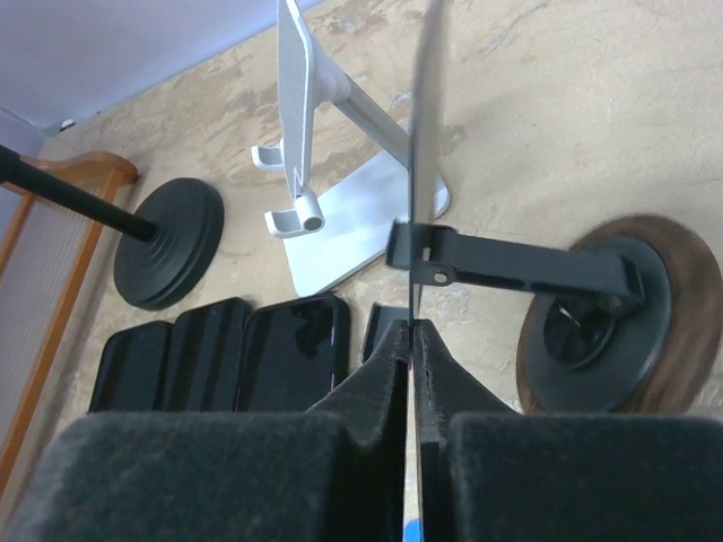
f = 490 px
**On which side of the gripper's jaws does the black glossy smartphone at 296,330 appear in the photo, left or right?
(a) left (b) right**
(a)

**Which is closer to the fingertips of the gripper in this image, the black stand at 173,228 or the white stand at 353,211?
(a) the black stand (b) the white stand**
(b)

**If the gripper travels 5 inches the way it's pointing, do its fingertips pass the point level with the black glossy smartphone?
(a) No (b) Yes**
(b)

**is the black glossy smartphone down or up from the white stand at 353,211 in the photo? select one
(a) down (b) up**
(a)

